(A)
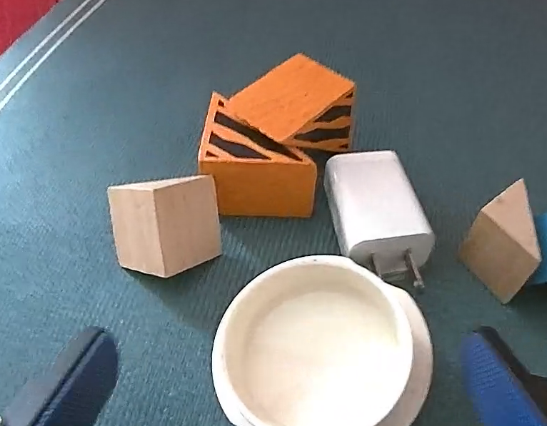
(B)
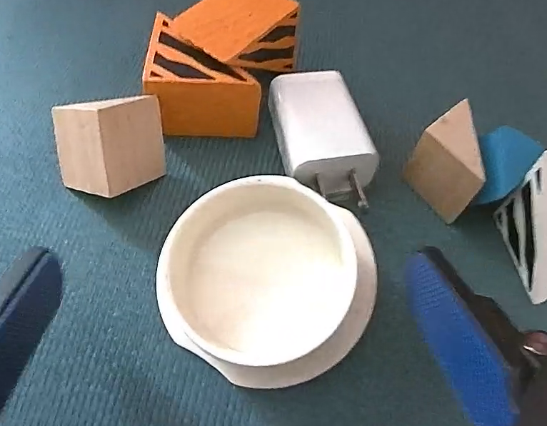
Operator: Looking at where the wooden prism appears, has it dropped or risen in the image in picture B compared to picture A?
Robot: risen
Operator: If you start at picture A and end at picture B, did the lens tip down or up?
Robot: down
